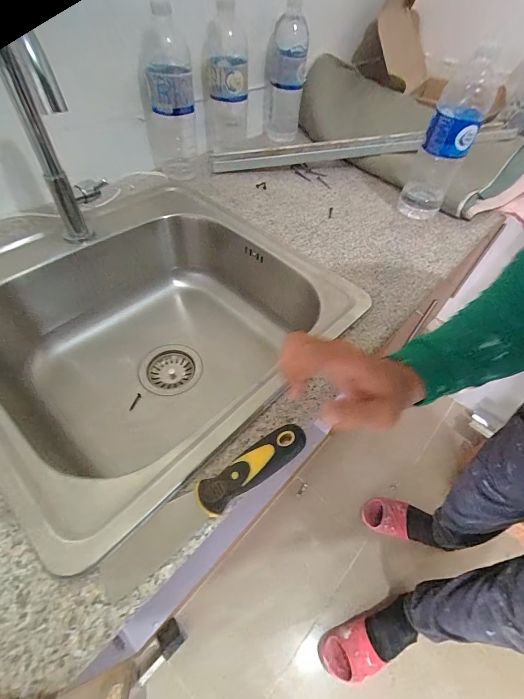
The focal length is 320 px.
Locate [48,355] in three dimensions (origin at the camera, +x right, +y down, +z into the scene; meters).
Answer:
(-0.345, 0.010, 0.519)

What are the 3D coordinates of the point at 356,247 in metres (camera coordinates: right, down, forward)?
(0.164, -0.178, 0.560)

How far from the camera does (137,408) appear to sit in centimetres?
51.6

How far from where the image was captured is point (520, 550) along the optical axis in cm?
103.3

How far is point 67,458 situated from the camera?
0.42 metres

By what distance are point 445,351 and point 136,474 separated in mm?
340

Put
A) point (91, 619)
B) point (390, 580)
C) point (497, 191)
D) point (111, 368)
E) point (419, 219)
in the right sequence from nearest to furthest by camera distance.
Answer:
1. point (91, 619)
2. point (111, 368)
3. point (419, 219)
4. point (497, 191)
5. point (390, 580)

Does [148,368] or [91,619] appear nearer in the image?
[91,619]

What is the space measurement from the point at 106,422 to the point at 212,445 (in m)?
0.25

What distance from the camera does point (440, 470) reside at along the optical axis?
1246 millimetres

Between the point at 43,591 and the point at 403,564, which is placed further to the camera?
the point at 403,564

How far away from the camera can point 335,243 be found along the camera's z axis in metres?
0.56

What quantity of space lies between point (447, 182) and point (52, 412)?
2.503 ft

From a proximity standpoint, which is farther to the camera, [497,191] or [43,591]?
[497,191]

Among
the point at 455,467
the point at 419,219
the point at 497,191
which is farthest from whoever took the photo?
the point at 455,467

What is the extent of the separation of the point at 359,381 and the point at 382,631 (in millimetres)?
970

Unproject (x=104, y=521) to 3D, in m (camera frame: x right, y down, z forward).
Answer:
(-0.135, 0.147, 0.275)

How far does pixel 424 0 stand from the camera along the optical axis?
91.8 centimetres

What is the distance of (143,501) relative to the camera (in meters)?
0.29

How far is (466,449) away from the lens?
1.23 metres

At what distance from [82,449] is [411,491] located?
1217 mm

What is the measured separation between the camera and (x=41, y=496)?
0.927ft

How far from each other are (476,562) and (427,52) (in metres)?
1.63
